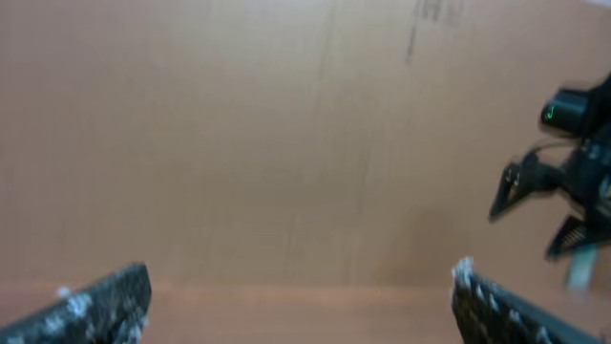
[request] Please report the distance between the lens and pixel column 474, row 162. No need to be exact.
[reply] 75 centimeters
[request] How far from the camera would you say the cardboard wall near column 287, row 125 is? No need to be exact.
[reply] 63 centimeters
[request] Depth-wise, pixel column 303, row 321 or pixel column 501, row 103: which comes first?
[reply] pixel column 303, row 321
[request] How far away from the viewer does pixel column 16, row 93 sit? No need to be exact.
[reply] 51 centimeters
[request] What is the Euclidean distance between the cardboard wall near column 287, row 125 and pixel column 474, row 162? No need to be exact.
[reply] 47 centimeters
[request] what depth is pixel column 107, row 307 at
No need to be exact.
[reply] 7 centimeters
